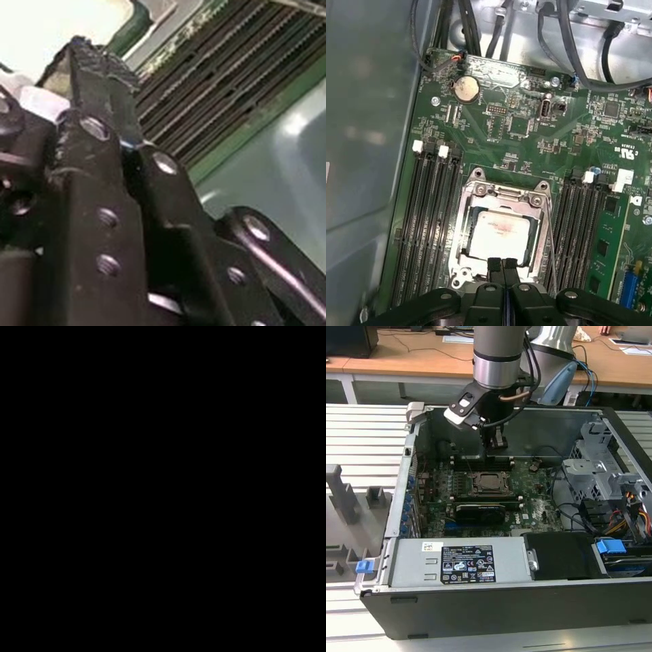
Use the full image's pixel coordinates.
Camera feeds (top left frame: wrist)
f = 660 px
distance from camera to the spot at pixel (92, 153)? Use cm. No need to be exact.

12

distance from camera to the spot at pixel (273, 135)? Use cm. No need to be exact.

25

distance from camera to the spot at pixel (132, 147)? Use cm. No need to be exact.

13

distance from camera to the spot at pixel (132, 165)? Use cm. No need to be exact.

13

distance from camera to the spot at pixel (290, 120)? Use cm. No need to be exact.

25

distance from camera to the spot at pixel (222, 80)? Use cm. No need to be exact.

23

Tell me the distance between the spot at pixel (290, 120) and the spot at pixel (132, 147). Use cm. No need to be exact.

13

